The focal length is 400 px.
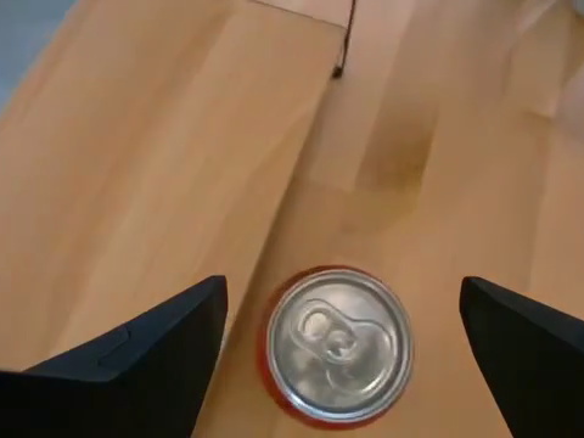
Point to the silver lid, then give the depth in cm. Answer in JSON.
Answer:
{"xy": [340, 338], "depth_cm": 25.3}

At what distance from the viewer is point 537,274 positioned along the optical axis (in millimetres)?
271

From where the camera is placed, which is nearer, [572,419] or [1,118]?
[572,419]

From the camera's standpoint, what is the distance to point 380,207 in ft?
0.94

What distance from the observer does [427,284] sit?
26.9cm

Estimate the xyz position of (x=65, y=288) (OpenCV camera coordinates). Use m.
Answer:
(-0.129, 0.040, 0.227)

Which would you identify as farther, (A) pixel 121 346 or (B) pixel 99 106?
(B) pixel 99 106

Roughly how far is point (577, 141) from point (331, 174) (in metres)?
0.20

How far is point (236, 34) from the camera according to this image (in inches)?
11.11

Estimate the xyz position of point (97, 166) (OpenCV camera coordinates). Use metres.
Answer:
(-0.122, -0.033, 0.251)

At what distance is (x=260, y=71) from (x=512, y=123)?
20.5cm

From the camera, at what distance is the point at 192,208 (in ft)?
0.79

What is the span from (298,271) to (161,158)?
117 millimetres

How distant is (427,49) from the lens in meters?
0.33

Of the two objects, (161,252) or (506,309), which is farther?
(161,252)

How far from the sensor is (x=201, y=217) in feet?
0.78

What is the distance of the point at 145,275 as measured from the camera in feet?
0.75

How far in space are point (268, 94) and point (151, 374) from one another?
8.98 inches
